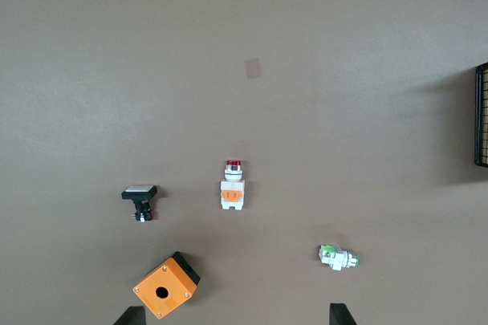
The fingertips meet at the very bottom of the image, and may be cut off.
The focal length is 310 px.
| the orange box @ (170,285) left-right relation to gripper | left |
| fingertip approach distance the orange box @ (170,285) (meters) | 0.345 |
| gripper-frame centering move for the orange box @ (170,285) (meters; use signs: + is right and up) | (-0.139, -0.120) |
